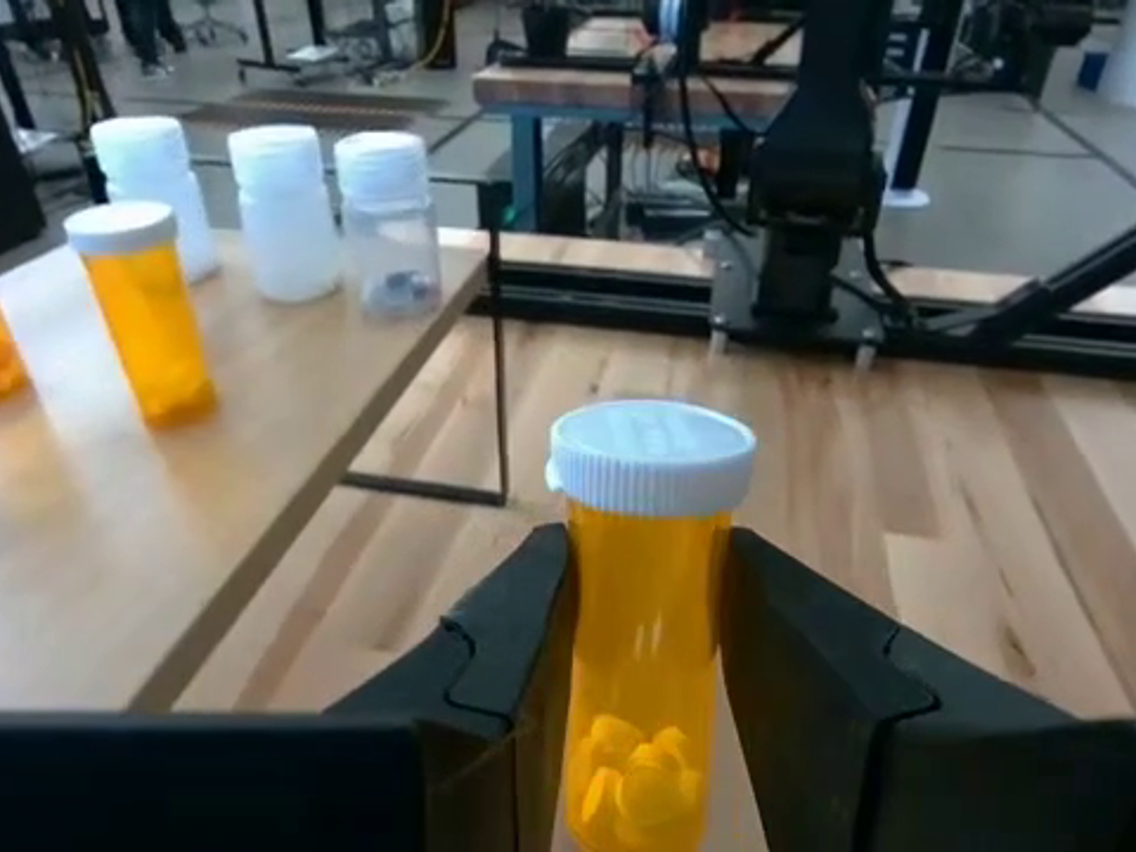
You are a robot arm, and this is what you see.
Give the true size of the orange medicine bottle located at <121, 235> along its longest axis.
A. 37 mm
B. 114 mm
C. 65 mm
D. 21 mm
C

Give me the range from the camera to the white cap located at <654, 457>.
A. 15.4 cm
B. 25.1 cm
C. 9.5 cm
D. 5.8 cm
C

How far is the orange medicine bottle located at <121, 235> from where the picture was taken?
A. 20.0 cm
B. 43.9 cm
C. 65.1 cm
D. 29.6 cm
A

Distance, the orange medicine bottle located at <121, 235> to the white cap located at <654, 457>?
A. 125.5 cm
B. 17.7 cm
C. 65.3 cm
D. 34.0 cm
B

